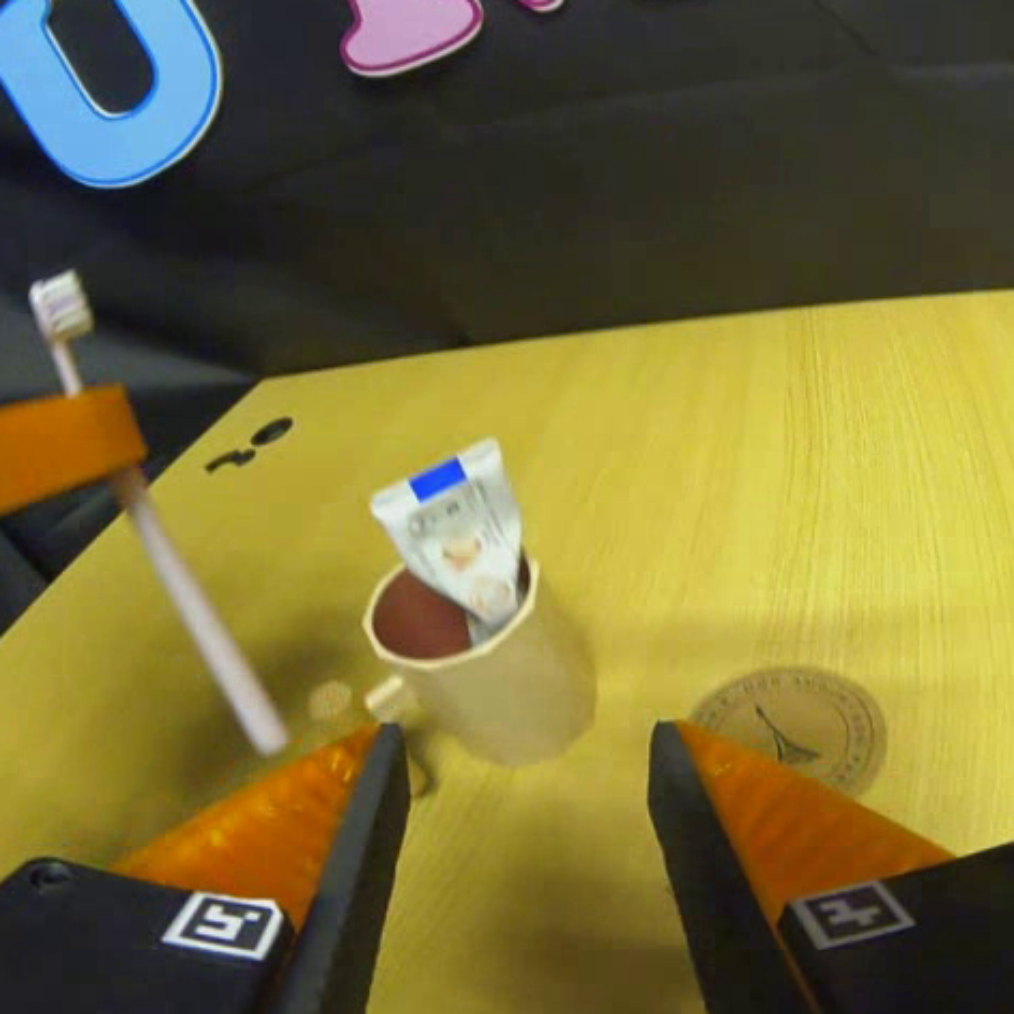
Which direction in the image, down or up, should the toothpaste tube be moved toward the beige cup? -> Down.
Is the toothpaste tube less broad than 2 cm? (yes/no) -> No.
